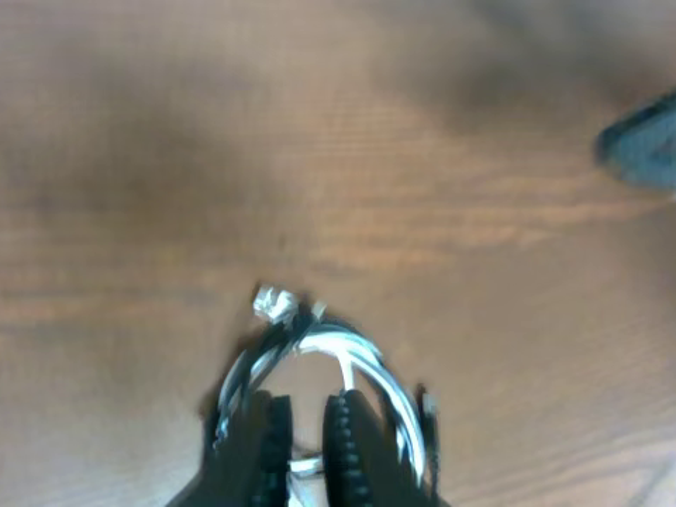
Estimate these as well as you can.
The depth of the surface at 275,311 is 0.278 m.
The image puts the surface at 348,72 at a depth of 0.341 m.
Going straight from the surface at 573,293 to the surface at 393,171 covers 0.169 m.
